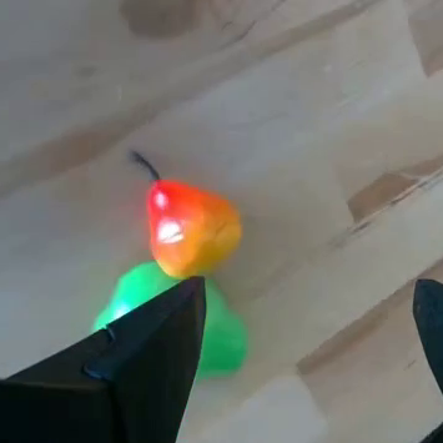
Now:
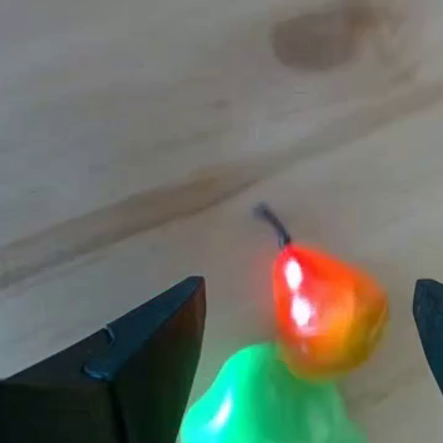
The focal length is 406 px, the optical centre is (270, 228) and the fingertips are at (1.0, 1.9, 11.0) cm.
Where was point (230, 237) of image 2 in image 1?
[110, 179]
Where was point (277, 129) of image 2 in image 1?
[138, 88]
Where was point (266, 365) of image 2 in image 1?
[154, 278]
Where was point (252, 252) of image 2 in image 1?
[131, 189]
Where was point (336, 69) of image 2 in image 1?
[181, 35]
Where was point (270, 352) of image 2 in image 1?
[155, 267]
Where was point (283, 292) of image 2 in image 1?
[154, 216]
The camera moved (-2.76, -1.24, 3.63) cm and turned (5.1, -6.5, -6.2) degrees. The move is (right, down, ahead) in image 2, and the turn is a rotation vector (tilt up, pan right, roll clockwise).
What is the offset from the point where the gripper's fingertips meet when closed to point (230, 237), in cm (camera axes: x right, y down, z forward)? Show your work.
Match in image 1: (110, 179)
Lens distortion: small
Corrected for the turn = (110, 179) rotated by (-5.1, 6.5, 6.2) degrees = (166, 203)
Disparity in x = 166 - 230 = -64 px
Pixels from centre = 166 - 270 = -104 px
Depth = (focal length * move right - pixels from centre * move ahead) / disparity = (406 * (-2.76) - (-104) * 3.63) / (-64) = (-1120.56 - (-377.52)) / (-64) = -743.04 / (-64) = 11.6 cm
Right of the camera = (x - centre x) * depth / focal length = (230 - 270) * 11.6 / 406 = -1.1 cm
Down from the camera = (y - centre y) * depth / focal length = (237 - 228) * 11.6 / 406 = 0.3 cm
Offset = (right, down, depth) - fingertips = (-1.1, 0.3, 11.6) - (1.0, 1.9, 11.0) = (-2.1, -1.6, 0.6) cm
Would closing now pinch that exact spot? maybe
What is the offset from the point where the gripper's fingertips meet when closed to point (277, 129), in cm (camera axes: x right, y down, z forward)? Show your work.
Match in image 1: (138, 88)
Lens distortion: small
Corrected for the turn = (138, 88) rotated by (-5.1, 6.5, 6.2) degrees = (203, 120)
Disparity in x = 203 - 277 = -74 px
Pixels from centre = 203 - 270 = -67 px
Depth = (focal length * move right - pixels from centre * move ahead) / disparity = (406 * (-2.76) - (-67) * 3.63) / (-74) = (-1120.56 - (-243.21)) / (-74) = -877.35 / (-74) = 11.9 cm
Right of the camera = (x - centre x) * depth / focal length = (277 - 270) * 11.9 / 406 = 0.2 cm
Down from the camera = (y - centre y) * depth / focal length = (129 - 228) * 11.9 / 406 = -2.9 cm
Offset = (right, down, depth) - fingertips = (0.2, -2.9, 11.9) - (1.0, 1.9, 11.0) = (-0.8, -4.8, 0.9) cm
Would closing now pinch that exact spot? no
